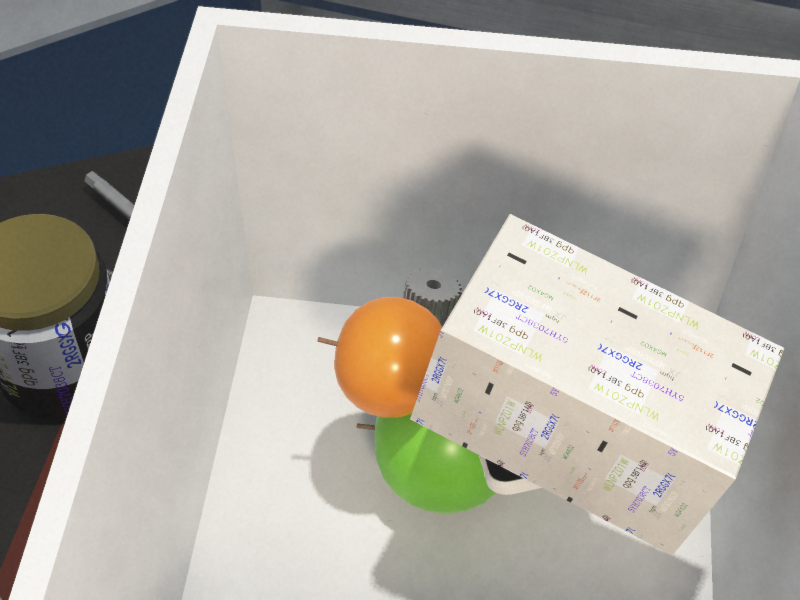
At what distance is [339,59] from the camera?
2.041 ft

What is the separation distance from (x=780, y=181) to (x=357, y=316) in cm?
21.4

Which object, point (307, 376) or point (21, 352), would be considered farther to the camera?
point (307, 376)

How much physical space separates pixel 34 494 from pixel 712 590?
37.2cm

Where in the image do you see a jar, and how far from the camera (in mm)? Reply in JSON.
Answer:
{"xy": [46, 310], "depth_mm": 657}

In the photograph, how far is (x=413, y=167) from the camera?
678mm

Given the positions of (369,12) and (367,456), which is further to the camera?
(369,12)

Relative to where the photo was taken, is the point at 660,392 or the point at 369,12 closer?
the point at 660,392

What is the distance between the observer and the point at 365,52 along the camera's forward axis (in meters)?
0.616

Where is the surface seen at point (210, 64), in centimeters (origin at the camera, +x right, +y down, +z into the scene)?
(-9.0, -11.2, 60.8)

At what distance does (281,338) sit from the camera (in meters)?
0.769

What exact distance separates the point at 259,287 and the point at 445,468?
0.197 metres

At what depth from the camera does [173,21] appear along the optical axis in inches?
79.14

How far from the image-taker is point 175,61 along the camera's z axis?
1956 millimetres

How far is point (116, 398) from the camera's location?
1.655 feet

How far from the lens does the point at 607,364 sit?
0.515 m

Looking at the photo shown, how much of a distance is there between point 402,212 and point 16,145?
128.0cm

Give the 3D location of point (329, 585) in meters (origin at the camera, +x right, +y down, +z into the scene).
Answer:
(-0.037, 0.151, 0.675)
